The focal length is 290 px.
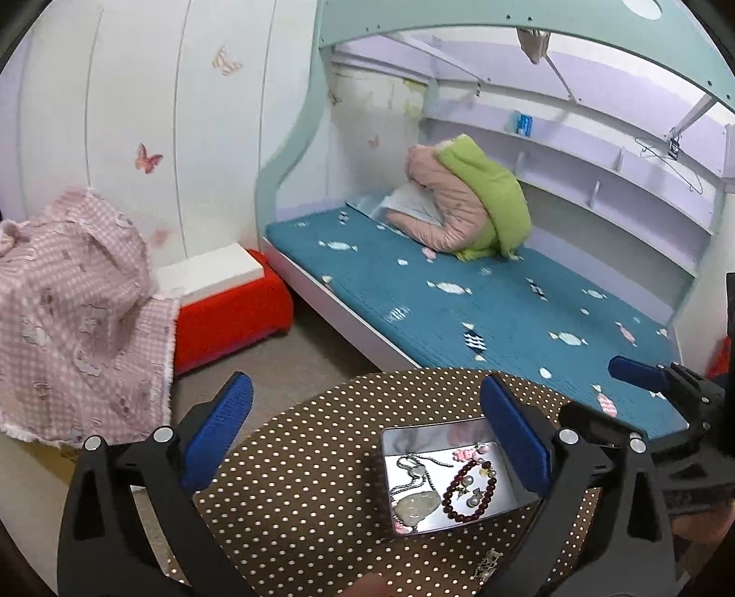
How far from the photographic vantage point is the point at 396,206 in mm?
1366

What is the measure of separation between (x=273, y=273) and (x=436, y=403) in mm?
1001

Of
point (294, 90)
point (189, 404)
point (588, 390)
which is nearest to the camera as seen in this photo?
point (588, 390)

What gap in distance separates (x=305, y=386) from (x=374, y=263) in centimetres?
57.9

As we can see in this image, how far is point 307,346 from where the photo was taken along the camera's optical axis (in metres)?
1.310

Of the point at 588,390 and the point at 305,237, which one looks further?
the point at 305,237

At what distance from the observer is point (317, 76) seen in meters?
1.048

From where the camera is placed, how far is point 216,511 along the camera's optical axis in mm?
181

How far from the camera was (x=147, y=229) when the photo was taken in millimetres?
928

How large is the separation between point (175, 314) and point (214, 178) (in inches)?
23.91

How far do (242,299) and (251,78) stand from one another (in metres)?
0.962

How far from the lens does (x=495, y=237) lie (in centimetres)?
120.1

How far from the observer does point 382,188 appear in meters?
1.746

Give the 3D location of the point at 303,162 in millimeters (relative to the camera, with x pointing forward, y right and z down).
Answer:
(1295, -322, -677)

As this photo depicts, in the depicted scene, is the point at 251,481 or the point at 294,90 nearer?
the point at 251,481

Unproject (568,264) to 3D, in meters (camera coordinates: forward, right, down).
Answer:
(1.331, 1.143, -0.191)

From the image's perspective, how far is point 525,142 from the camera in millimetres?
1235

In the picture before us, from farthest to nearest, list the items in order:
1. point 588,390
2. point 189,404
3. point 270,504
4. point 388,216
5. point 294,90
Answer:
point 388,216 → point 294,90 → point 189,404 → point 588,390 → point 270,504

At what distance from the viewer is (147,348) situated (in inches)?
30.13

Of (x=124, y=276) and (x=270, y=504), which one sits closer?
(x=270, y=504)

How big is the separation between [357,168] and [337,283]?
871 millimetres

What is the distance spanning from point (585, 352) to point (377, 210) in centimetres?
121.1

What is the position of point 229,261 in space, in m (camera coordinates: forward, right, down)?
(1.124, -0.594, -0.158)
